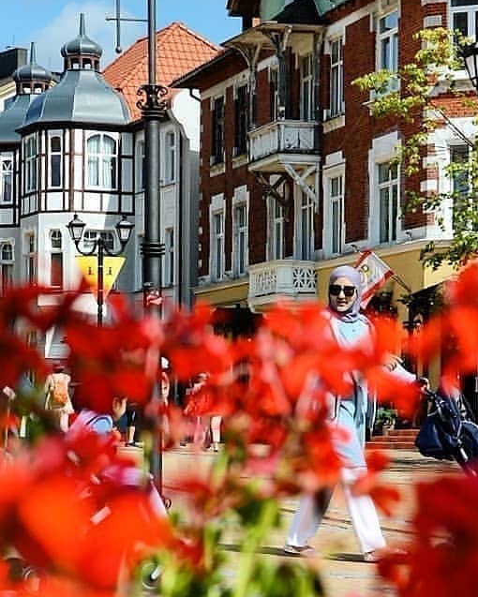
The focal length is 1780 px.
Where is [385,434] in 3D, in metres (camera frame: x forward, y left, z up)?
(35.18, -2.88, -2.66)

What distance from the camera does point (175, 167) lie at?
57695 mm

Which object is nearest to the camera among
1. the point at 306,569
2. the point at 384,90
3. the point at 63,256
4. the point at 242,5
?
the point at 306,569

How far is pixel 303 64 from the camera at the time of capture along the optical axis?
4407cm

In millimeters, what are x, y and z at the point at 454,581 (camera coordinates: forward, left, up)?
(1336, -160, -210)

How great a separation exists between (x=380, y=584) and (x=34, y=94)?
255 ft

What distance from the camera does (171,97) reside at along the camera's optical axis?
198 feet

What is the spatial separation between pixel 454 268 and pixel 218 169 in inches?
781

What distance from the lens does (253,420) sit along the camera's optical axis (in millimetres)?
2045

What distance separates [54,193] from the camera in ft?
225

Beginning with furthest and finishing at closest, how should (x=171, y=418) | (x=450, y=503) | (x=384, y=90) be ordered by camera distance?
(x=384, y=90)
(x=171, y=418)
(x=450, y=503)

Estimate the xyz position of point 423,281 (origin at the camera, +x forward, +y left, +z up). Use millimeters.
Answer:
(36161, -3740, 342)

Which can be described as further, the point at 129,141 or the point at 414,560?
the point at 129,141

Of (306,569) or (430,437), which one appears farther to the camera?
(430,437)

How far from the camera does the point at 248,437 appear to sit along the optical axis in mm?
1997

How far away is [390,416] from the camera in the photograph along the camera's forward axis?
35.1 metres

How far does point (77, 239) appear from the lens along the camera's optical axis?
124 feet

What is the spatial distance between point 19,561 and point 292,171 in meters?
42.1

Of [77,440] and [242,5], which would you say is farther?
[242,5]

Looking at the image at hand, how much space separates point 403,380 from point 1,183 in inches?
2849

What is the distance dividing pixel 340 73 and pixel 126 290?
26720mm

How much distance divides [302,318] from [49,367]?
297 millimetres

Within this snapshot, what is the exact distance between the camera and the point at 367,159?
3984cm
